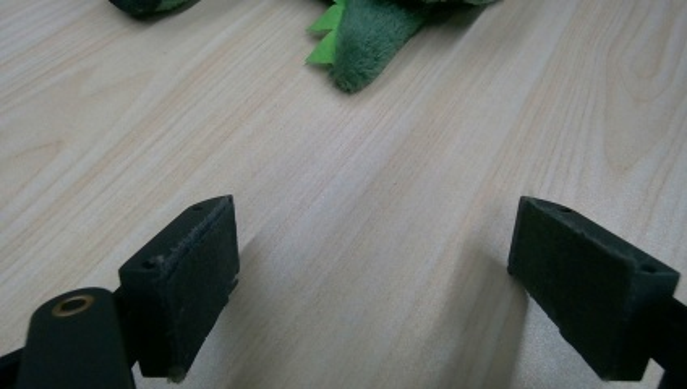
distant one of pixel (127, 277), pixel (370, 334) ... pixel (370, 334)
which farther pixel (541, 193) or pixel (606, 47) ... pixel (606, 47)
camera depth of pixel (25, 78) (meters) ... 0.139
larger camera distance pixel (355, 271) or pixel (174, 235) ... pixel (355, 271)
